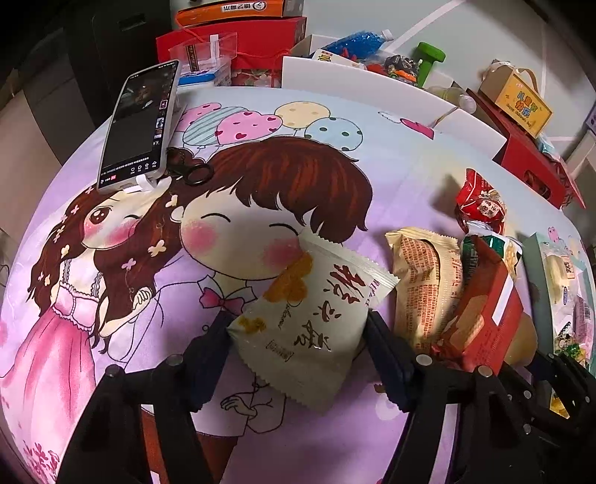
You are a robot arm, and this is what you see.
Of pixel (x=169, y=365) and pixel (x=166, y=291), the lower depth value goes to pixel (x=169, y=365).
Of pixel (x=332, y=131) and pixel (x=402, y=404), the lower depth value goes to pixel (x=402, y=404).
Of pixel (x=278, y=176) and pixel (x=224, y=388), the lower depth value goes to pixel (x=224, y=388).
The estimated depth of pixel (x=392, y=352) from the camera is 7.9 centimetres.
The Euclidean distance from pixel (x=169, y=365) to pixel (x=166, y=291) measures 6.4 centimetres.
